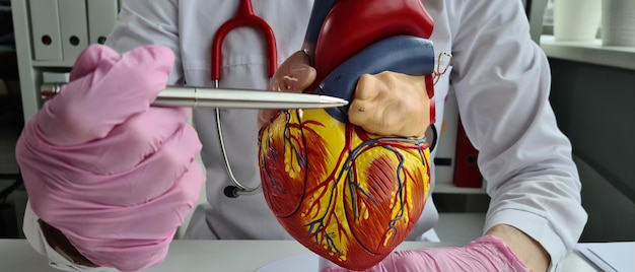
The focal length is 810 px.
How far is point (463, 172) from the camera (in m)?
0.877
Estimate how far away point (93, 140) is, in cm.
38.0
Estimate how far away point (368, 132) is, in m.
0.426
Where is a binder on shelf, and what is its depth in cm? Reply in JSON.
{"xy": [466, 161], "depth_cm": 87.2}
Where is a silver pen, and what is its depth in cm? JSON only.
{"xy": [228, 98], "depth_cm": 37.1}
